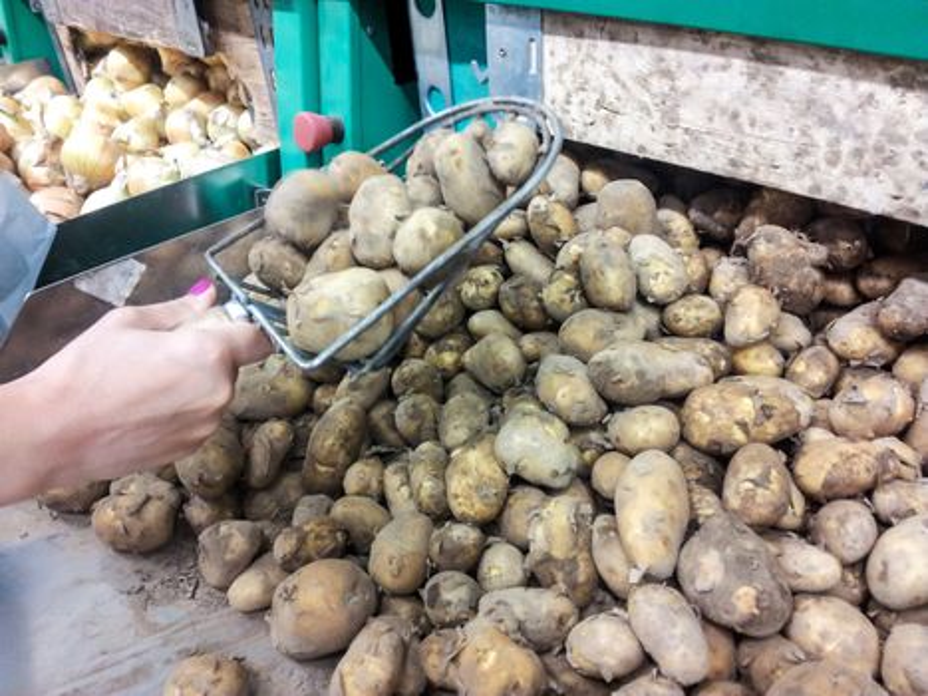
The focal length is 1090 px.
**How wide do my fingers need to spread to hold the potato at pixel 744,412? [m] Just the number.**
0.050

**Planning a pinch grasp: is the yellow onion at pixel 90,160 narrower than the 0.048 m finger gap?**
no

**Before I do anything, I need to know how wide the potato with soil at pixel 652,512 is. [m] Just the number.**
0.053

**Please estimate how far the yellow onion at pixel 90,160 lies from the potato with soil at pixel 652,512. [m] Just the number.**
1.036

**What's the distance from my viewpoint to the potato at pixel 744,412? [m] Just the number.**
0.848

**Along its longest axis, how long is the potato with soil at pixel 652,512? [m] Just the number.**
0.093

